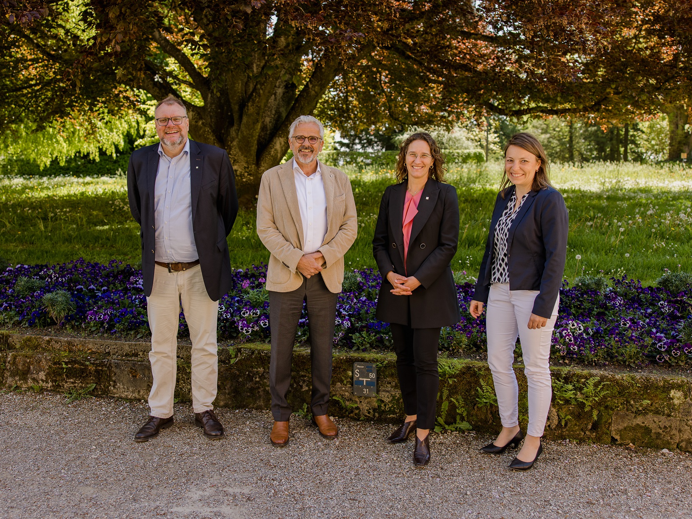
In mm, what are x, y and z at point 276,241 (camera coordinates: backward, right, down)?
(-3762, -450, -116)

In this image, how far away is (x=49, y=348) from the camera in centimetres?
465

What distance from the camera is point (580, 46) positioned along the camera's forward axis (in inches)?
293

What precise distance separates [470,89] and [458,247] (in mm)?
3988

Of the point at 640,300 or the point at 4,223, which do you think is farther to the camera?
the point at 4,223

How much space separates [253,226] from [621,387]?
6.50 metres

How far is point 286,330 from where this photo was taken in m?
3.90

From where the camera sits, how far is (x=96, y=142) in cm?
2051

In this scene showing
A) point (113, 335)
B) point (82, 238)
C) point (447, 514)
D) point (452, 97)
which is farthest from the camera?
point (452, 97)

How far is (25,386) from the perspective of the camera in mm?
4663

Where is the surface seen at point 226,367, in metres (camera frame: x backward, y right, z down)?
(-4.36, -0.91, 0.81)

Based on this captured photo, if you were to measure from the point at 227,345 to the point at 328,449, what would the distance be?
119cm

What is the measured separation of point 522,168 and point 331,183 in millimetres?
1229

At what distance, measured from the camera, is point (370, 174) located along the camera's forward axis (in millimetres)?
18359

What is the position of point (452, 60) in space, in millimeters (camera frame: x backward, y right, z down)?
(-10250, 1885, -3529)

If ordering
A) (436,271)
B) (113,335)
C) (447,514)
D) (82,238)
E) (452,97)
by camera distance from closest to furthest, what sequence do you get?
(447,514) < (436,271) < (113,335) < (82,238) < (452,97)

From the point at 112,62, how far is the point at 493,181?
36.0 ft

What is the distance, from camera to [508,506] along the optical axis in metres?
3.10

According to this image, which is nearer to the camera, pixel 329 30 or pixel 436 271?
pixel 436 271

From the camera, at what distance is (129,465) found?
3550 mm

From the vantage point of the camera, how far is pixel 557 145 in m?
43.7

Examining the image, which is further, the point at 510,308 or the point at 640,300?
the point at 640,300

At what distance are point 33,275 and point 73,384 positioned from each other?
203 centimetres
